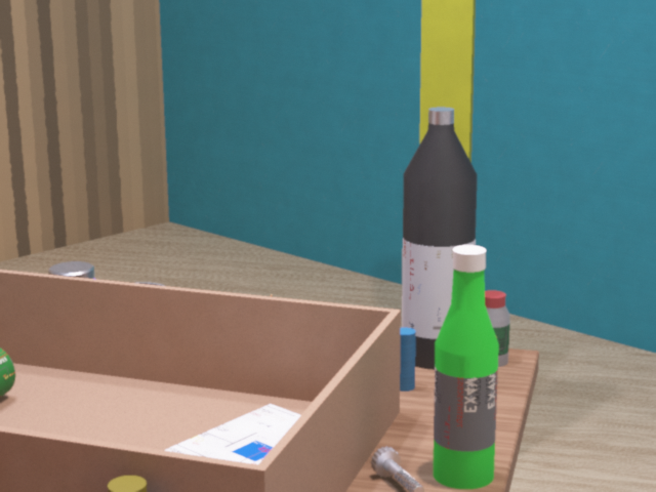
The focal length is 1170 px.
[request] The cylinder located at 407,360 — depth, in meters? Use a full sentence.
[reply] The z-distance from the camera to the cylinder located at 407,360 is 1.3 m.
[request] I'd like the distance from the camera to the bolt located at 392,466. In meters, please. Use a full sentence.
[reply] Along the camera's viewing axis, the bolt located at 392,466 is 1.1 m out.
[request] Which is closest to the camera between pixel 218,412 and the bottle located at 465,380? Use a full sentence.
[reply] Of pixel 218,412 and the bottle located at 465,380, the lower depth value goes to the bottle located at 465,380.
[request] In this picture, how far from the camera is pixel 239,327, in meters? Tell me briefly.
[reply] From the lens, pixel 239,327 is about 1.3 m away.
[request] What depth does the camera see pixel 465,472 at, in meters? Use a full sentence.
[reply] From where the picture was taken, pixel 465,472 is about 1.1 m away.
